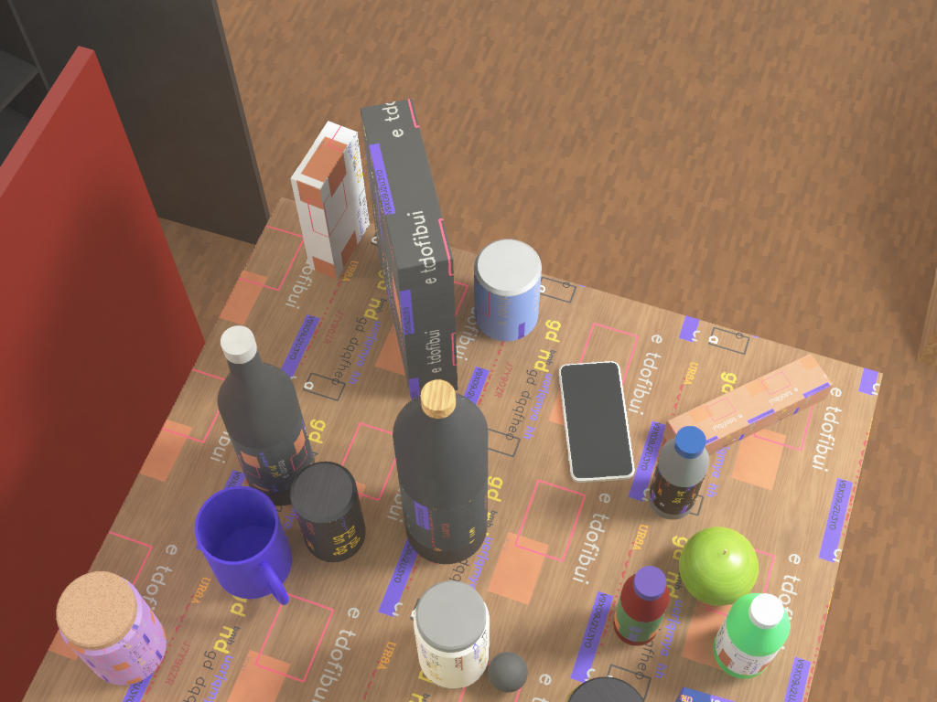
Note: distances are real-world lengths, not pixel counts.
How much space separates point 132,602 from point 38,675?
0.18 meters

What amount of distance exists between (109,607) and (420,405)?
0.36m

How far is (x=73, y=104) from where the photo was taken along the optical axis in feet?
4.92

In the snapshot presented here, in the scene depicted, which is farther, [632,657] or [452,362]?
[452,362]

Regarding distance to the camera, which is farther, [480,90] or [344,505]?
[480,90]

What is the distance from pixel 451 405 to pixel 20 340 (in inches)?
25.70

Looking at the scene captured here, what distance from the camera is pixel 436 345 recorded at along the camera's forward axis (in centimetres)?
138.8

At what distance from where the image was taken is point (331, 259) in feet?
5.00

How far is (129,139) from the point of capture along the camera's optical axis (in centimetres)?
248.5

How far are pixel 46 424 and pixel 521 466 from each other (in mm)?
632

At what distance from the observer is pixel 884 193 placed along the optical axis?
2.73 meters

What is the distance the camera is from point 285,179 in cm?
275.9

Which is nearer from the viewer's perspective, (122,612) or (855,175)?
(122,612)

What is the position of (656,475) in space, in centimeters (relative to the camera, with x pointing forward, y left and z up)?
(136.2, -19.4, -12.9)

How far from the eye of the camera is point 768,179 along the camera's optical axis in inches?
108.18

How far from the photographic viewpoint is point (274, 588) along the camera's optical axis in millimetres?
1296

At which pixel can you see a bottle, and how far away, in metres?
[262, 418], 1.253 metres

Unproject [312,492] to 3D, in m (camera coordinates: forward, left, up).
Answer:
(1.302, 0.154, -0.140)
